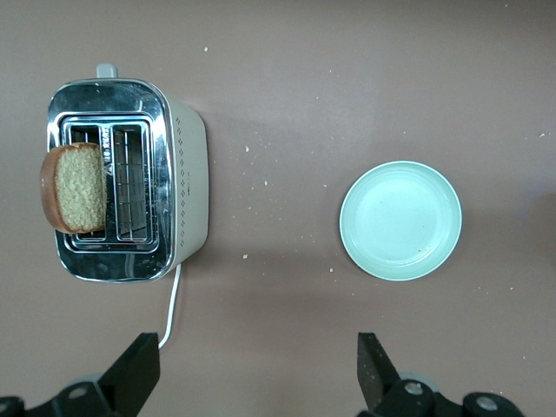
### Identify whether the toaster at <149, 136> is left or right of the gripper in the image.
Should be left.

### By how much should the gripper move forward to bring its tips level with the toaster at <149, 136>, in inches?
Close to 9.4 in.

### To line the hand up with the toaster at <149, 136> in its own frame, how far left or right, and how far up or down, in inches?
It's 5.6 in left and 5.1 in up in the gripper's frame.

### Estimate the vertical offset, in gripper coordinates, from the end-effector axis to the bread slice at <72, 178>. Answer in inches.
The gripper should go 3.2 in up.

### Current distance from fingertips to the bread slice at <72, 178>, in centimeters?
Estimated at 32.5 cm.

